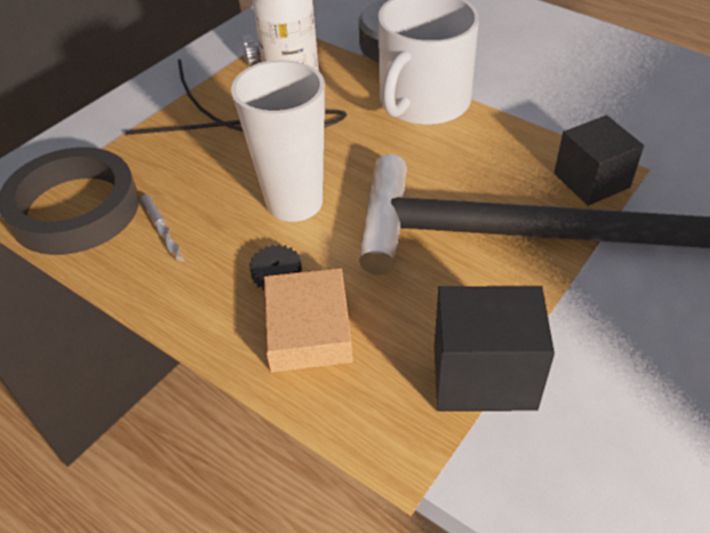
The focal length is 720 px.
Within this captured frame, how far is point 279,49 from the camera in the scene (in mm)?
675

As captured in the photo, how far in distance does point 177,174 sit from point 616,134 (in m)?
0.371

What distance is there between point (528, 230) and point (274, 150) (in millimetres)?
202

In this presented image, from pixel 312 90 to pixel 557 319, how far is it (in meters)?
0.247

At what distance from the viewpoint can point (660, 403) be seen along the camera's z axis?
1.520 feet

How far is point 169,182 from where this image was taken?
2.053ft

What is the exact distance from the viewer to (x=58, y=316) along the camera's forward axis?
1148 mm

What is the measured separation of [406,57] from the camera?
0.613 metres

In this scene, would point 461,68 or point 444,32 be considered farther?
point 444,32

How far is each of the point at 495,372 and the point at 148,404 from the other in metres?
1.109

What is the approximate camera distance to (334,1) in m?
0.824

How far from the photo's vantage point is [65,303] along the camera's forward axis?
1148 millimetres

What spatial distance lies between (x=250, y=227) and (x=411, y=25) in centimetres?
25.9

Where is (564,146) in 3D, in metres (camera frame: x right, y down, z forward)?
(0.173, -0.099, 0.587)

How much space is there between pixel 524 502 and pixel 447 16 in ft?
1.477

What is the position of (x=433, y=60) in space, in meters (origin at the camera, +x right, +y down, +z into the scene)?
(0.068, -0.177, 0.617)

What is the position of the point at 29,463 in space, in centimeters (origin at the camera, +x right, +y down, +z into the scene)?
(-58.5, 35.5, 133.8)

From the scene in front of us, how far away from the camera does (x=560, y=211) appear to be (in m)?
0.549

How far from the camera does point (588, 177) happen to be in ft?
1.879
